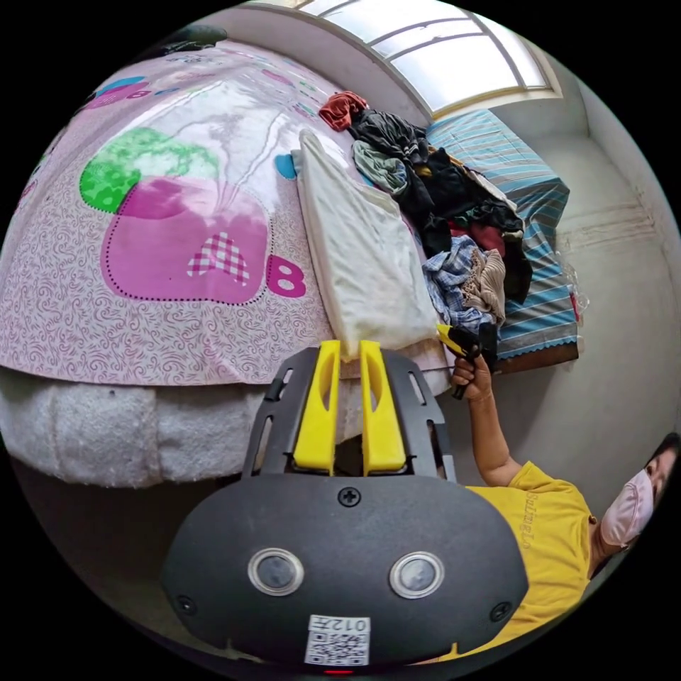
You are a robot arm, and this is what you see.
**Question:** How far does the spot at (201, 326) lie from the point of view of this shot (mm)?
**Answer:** Approx. 130 mm.

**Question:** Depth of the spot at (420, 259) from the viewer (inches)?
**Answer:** Approx. 24.6 in.

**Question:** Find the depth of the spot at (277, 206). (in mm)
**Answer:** Approx. 217 mm.

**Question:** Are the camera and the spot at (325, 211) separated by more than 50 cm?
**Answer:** No.

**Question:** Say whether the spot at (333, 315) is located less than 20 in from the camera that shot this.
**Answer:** Yes.

